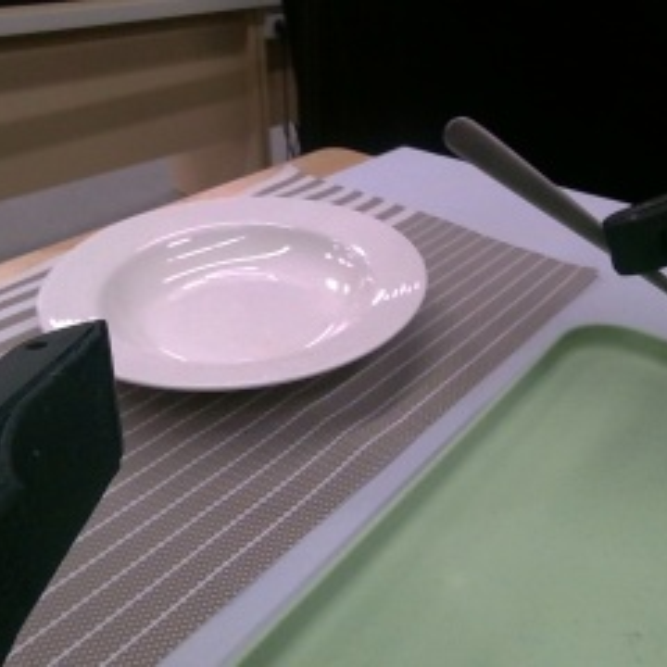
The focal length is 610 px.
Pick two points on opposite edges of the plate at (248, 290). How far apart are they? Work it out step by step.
Real span ≈ 20.4 cm
Edge pixels: (37, 306), (425, 280)
Span in the image = √((425 − 37)² + (306 − 280)²) = 389 px
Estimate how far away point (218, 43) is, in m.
1.730
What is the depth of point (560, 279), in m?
0.404
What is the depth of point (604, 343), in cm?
33.2
